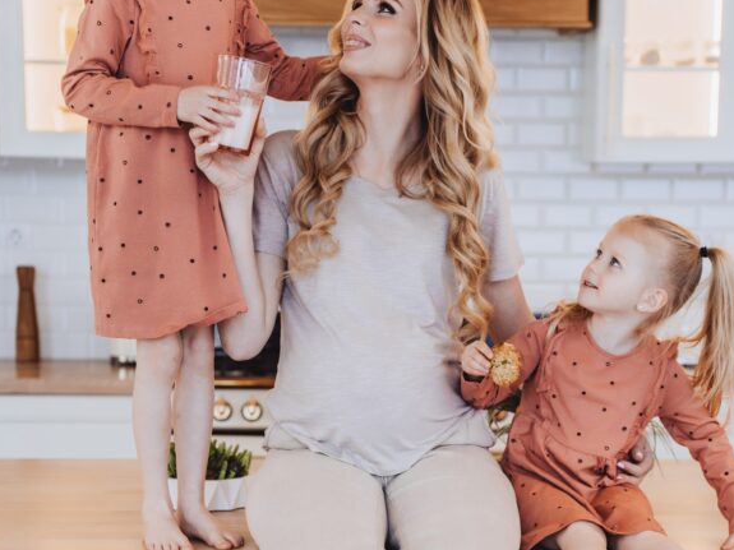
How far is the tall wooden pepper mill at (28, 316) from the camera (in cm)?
409.4
